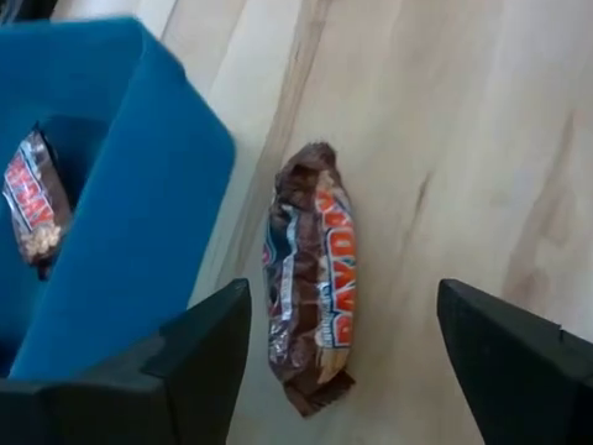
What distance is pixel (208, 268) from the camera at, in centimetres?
about 17.8 cm

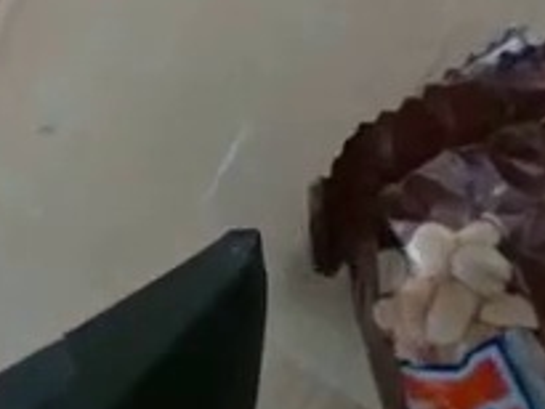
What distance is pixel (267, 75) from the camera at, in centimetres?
about 11.2 cm

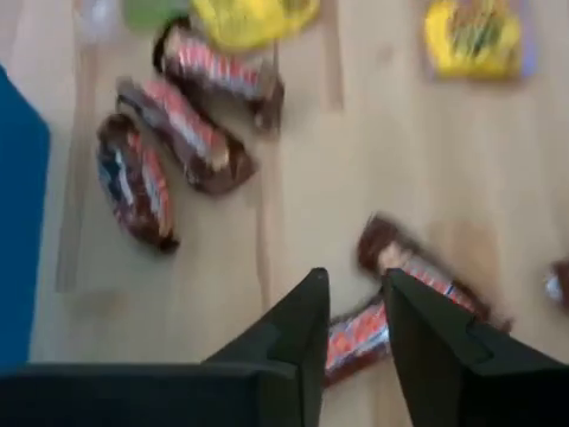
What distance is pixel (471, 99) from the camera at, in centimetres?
about 25.3 cm

